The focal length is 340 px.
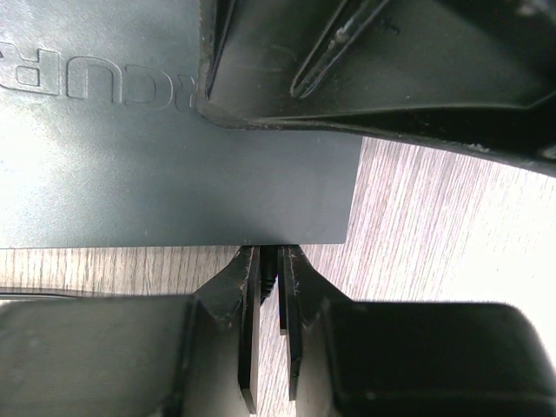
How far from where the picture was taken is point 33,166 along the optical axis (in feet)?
0.30

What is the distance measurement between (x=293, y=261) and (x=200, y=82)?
63 millimetres

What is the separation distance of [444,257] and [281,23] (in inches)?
7.33

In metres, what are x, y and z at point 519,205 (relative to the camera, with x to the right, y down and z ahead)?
(0.158, -0.002, 0.222)

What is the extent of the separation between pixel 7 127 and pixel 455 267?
22.8cm

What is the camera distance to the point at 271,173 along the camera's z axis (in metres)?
0.12

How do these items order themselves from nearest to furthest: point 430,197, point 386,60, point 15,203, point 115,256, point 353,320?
point 353,320 < point 386,60 < point 15,203 < point 115,256 < point 430,197

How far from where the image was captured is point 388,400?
0.094 feet

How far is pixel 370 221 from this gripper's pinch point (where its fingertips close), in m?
0.06

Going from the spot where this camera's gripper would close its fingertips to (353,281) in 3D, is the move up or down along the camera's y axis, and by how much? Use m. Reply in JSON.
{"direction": "down", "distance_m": 0.021}

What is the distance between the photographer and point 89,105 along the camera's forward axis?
0.09 metres

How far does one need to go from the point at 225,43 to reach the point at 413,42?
3.8 centimetres

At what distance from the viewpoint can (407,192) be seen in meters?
0.18

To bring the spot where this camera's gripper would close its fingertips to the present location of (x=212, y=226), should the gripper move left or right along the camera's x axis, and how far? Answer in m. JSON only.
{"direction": "left", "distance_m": 0.020}

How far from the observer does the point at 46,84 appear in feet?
0.29

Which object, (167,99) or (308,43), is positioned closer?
(308,43)

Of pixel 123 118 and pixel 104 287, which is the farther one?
pixel 104 287

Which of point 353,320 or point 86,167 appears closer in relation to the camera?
point 353,320

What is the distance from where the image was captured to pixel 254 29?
0.07m

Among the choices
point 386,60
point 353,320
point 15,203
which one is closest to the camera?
point 353,320

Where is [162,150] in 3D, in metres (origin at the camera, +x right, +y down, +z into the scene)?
(-0.036, -0.018, 0.105)

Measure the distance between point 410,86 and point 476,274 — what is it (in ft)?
0.66

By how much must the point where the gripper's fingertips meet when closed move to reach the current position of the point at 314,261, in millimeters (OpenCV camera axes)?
(20, 8, 19)

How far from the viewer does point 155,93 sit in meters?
0.10

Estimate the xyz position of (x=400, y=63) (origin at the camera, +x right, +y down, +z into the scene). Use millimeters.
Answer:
(22, -26, 61)

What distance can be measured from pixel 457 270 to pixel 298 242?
136 millimetres

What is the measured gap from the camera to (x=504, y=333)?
32mm
